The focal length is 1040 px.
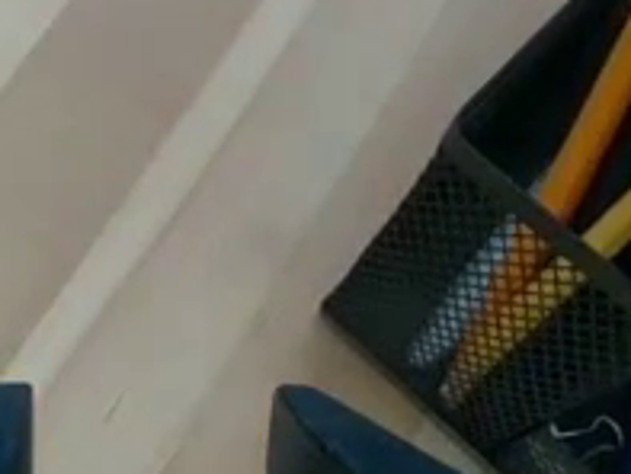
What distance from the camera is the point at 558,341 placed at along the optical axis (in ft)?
0.681

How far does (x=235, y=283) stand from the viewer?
27.3 cm

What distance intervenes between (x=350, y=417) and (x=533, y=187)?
10.8 centimetres

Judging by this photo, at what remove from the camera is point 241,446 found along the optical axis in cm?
25.6

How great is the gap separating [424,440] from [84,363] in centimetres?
8.5

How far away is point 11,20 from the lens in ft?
0.952

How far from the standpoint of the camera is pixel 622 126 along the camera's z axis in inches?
7.80

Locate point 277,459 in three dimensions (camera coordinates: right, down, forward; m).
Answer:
(-0.004, 0.022, 0.105)

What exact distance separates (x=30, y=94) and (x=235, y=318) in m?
0.085

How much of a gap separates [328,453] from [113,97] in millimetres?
212

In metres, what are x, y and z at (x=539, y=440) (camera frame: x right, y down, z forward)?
(0.048, 0.046, 0.248)

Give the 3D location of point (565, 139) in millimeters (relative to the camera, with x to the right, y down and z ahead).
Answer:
(42, -17, 201)

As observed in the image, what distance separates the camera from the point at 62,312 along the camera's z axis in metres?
0.260

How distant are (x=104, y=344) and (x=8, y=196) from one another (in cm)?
4.9

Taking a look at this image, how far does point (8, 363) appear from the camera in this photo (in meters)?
0.251

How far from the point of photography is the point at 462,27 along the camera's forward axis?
1.045 ft

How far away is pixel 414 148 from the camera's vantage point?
0.299 m
